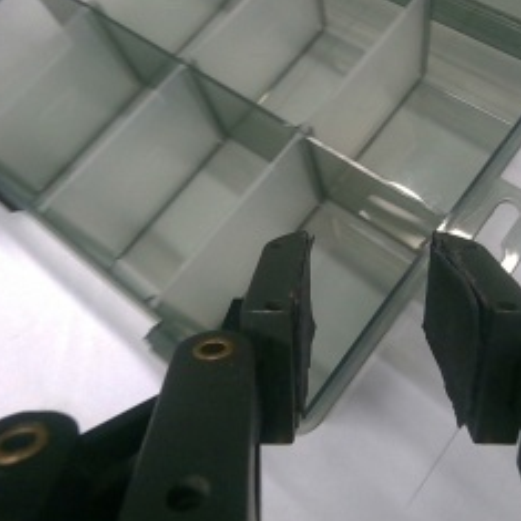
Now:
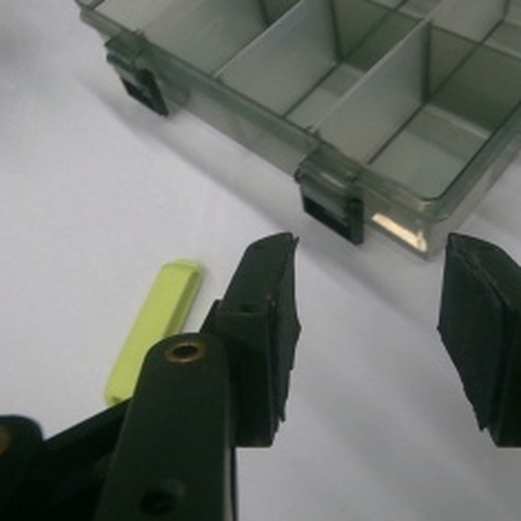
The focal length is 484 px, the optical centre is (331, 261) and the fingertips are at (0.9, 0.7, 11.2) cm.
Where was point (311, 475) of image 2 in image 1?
out of view
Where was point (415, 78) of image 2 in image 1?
[304, 179]
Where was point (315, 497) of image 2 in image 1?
out of view
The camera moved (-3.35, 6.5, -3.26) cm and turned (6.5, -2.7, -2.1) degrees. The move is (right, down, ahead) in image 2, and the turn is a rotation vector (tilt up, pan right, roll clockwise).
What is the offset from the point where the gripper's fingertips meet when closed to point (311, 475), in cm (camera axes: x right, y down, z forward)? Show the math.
Match in image 1: out of view, so can't triangulate
Depth ~ 14.7 cm
Right of the camera = (x - centre x) * depth / focal length = (311 - 331) * 14.7 / 484 = -0.6 cm
Down from the camera = (y - centre y) * depth / focal length = (475 - 261) * 14.7 / 484 = 6.5 cm
From the fingertips = (right, down, depth) - fingertips = (-0.6, 6.5, 14.7) - (0.9, 0.7, 11.2) = (-1.5, 5.8, 3.5) cm
Between the fingers? no
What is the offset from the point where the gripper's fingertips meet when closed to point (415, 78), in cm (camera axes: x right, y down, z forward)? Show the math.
Match in image 1: (304, 179)
Lens distortion: small
With the camera's turn undone = (304, 179) rotated by (-6.5, 2.7, 2.1) degrees = (329, 234)
Shift in y = 234 - 78 = 156 px
Pixels from centre = 234 - 261 = -27 px
Depth = (focal length * move down - pixels from centre * move ahead) / shift = (484 * 6.5 - (-27) * (-3.26)) / 156 = (3146 - 88.02) / 156 = 3057.98 / 156 = 19.6 cm
Right of the camera = (x - centre x) * depth / focal length = (415 - 331) * 19.6 / 484 = 3.4 cm
Down from the camera = (y - centre y) * depth / focal length = (78 - 261) * 19.6 / 484 = -7.4 cm
From the fingertips = (right, down, depth) - fingertips = (3.4, -7.4, 19.6) - (0.9, 0.7, 11.2) = (2.5, -8.1, 8.4) cm
Between the fingers? no
